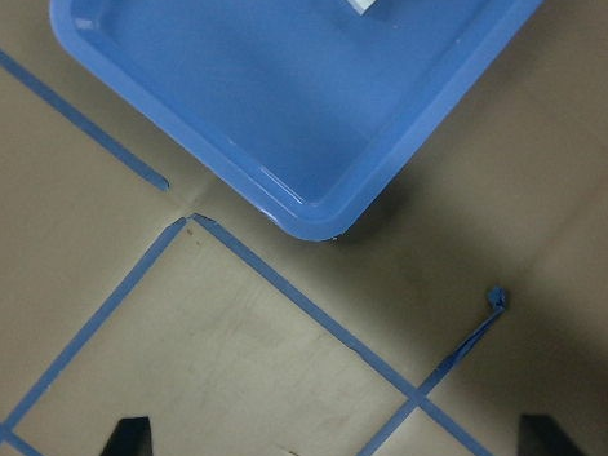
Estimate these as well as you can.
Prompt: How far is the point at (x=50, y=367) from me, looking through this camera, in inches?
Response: 19.2in

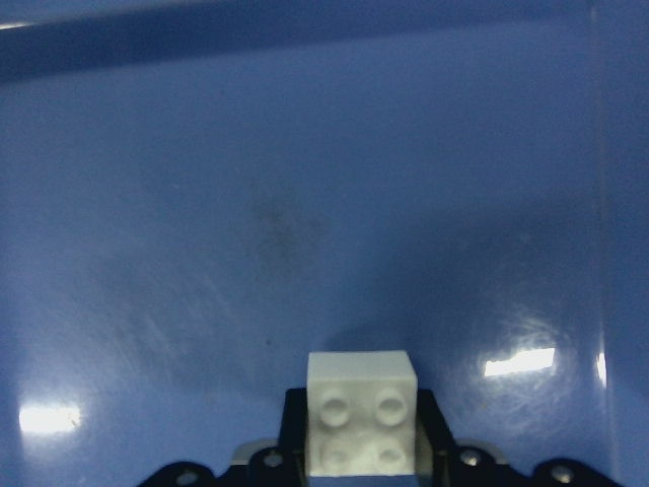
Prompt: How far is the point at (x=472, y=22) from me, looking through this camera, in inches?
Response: 5.8in

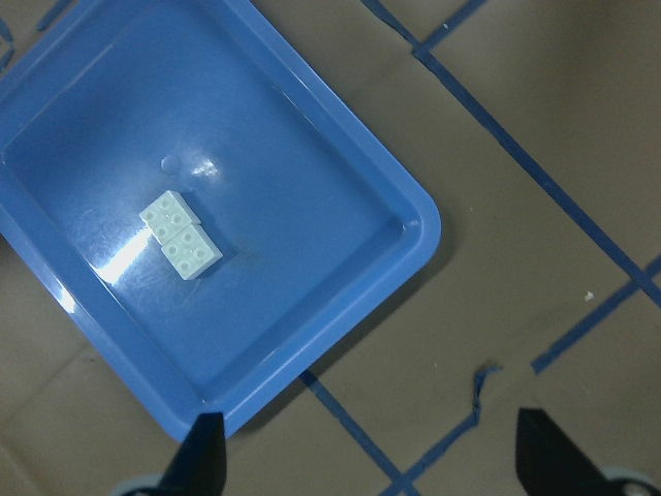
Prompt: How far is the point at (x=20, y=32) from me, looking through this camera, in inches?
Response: 16.5in

